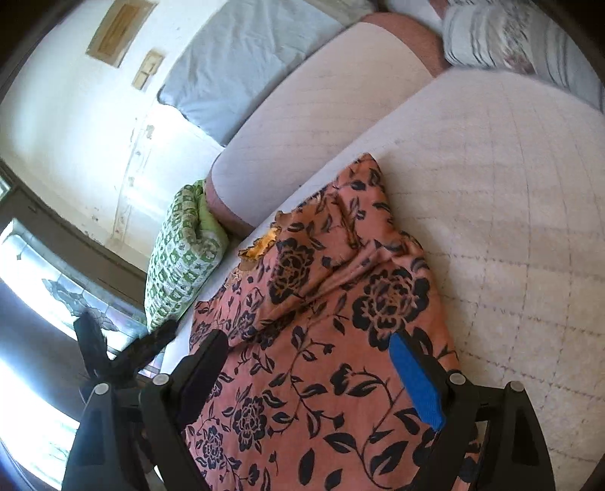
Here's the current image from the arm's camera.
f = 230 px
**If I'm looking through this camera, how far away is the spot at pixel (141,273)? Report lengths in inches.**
Approximately 46.8 inches.

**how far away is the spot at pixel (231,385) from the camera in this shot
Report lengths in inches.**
Its depth is about 11.5 inches.

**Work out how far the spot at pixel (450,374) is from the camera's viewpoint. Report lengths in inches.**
Its depth is about 2.7 inches.

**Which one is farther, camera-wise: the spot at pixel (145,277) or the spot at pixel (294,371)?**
I think the spot at pixel (145,277).

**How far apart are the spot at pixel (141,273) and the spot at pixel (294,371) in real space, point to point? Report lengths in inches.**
Roughly 55.2 inches.

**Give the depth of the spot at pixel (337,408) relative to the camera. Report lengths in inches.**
The camera is 6.2 inches from the spot at pixel (337,408).

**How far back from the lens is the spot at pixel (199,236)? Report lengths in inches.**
Estimated at 25.7 inches.

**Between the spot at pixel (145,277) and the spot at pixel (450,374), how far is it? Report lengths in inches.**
I'd say 60.9 inches.

